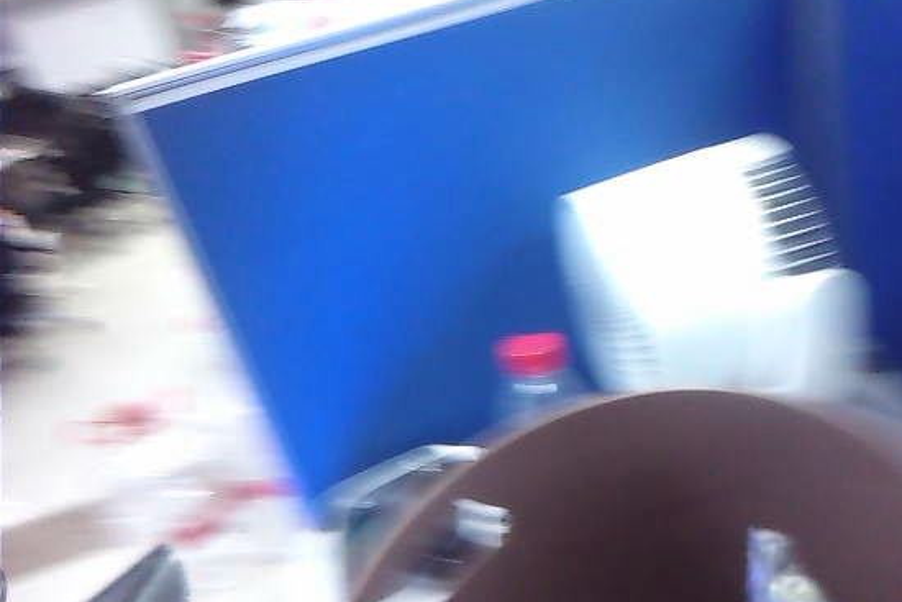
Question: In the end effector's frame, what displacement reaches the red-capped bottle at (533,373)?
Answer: right: 0.1 centimetres, down: 27.1 centimetres and forward: 35.9 centimetres

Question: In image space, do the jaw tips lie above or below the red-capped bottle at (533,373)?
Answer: below

